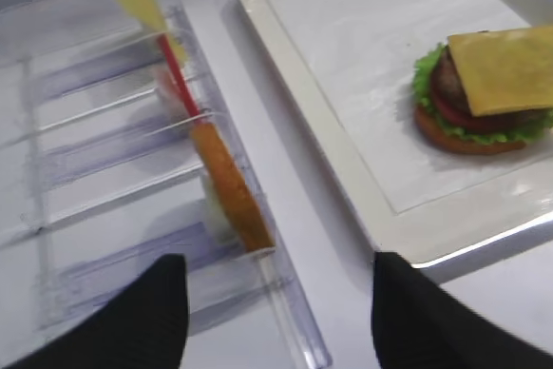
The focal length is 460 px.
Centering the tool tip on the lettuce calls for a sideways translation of 185 mm right.
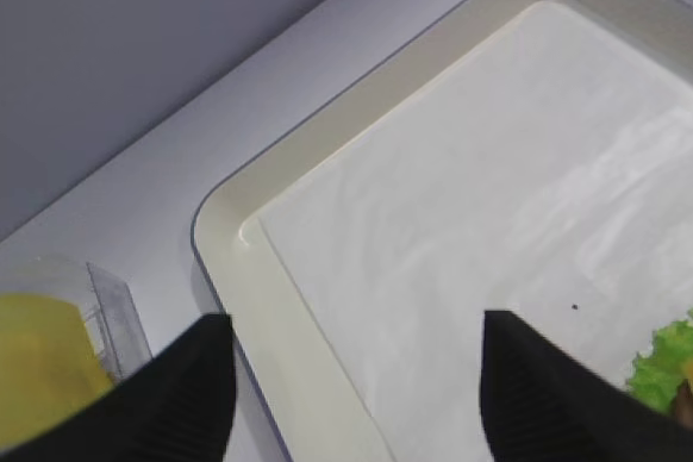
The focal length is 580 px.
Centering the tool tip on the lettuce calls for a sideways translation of 112 mm right.
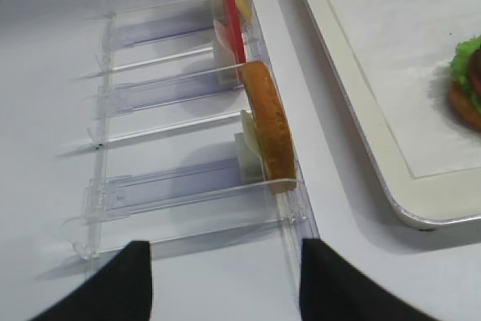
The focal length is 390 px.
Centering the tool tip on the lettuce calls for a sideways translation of 213 mm right.
